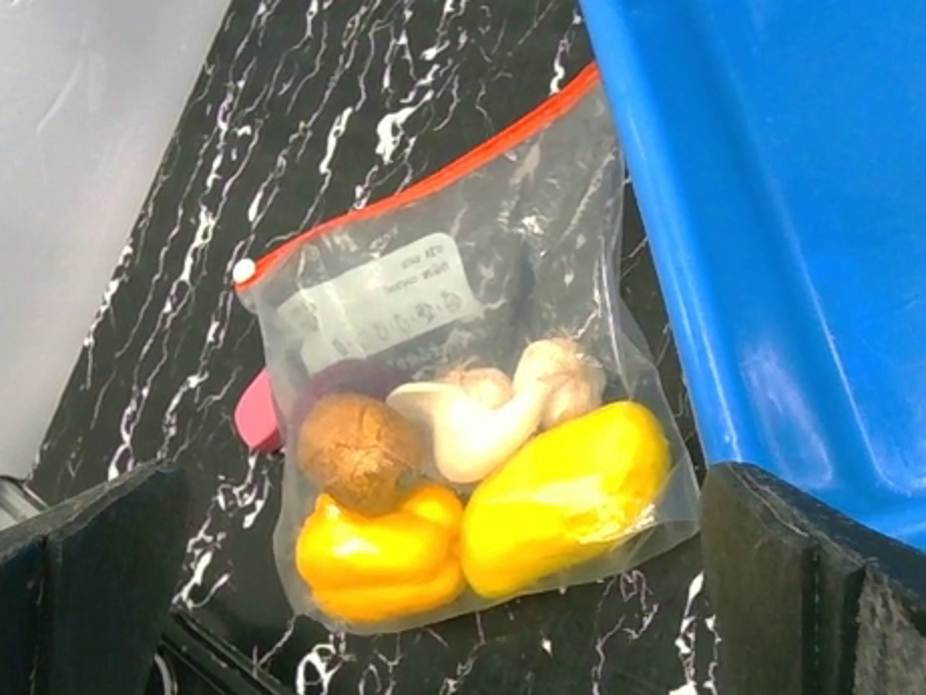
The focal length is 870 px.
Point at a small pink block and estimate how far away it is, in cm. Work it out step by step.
Position in the image: (256, 408)
Edge pixels: (249, 387), (263, 450)
Apparent size = sqrt((263 - 249)^2 + (450 - 387)^2) = 65 px
Actual size ≈ 4.3 cm
Distance = focal length * actual size / apparent size = 870 * 4.3 / 65 = 57.6 cm
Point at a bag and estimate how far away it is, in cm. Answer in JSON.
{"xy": [487, 465], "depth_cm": 41.2}
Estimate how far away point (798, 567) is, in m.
0.106
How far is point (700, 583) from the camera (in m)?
0.400
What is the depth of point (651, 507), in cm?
37.9
